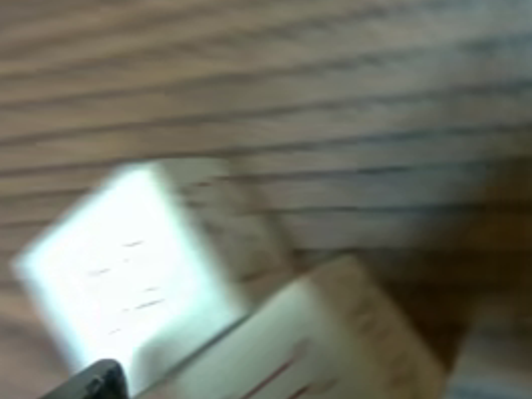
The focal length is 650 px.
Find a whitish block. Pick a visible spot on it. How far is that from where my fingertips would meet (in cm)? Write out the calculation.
Where the fingertips would meet: at (350, 398), depth ≈ 9.5 cm
Whitish block: at (153, 265), depth ≈ 10.8 cm
Forward = object depth - fingertip depth = 10.8 - 9.5 = 1.3 cm
Right of the fingertips ≈ -3.3 cm
Down from the fingertips ≈ -1.7 cm
Total distance = √(forward² + right² + down²) = √(1.3² + (-3.3)² + (-1.7)²) = 3.9 cm
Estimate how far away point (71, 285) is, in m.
0.113
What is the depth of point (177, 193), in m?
0.109
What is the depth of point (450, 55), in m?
0.125
